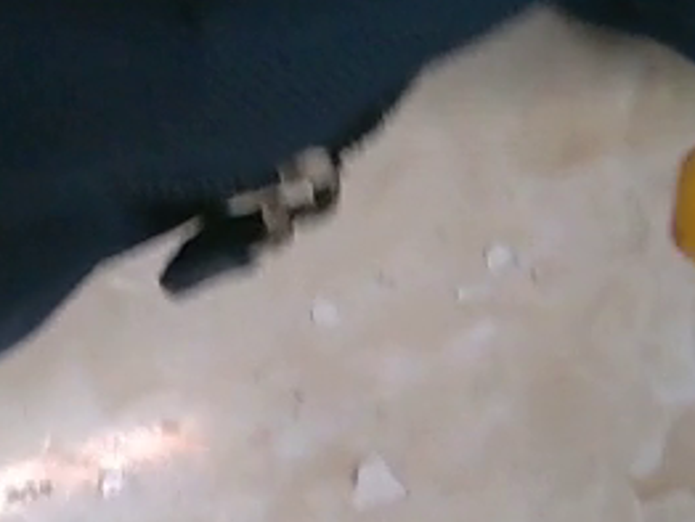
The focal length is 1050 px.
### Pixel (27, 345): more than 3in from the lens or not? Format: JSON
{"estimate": true}

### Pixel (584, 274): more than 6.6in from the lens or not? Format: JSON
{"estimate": true}

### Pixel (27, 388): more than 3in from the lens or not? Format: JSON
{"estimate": true}

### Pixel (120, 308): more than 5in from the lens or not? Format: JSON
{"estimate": true}

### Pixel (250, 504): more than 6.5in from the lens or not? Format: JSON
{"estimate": true}

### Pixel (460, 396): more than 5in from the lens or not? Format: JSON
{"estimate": true}

